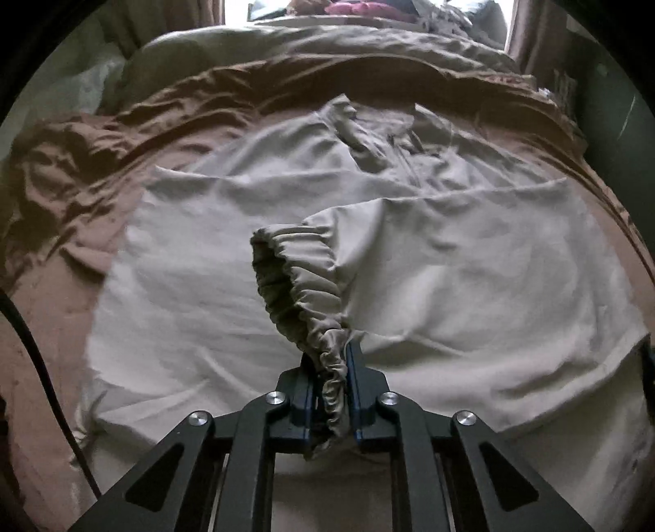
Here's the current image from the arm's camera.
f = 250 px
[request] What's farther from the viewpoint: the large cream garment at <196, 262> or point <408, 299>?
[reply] The large cream garment at <196, 262>
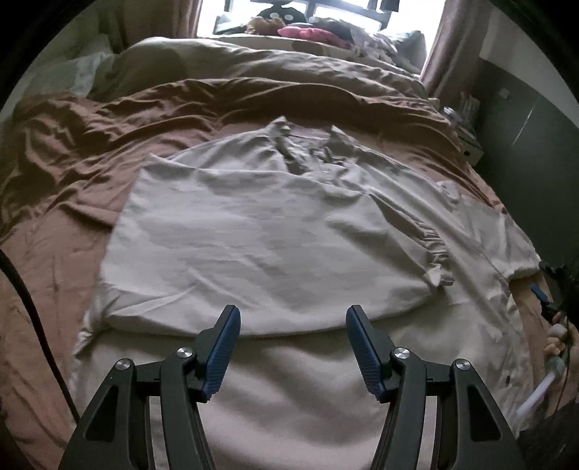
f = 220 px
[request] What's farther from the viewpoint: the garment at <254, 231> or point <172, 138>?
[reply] Point <172, 138>
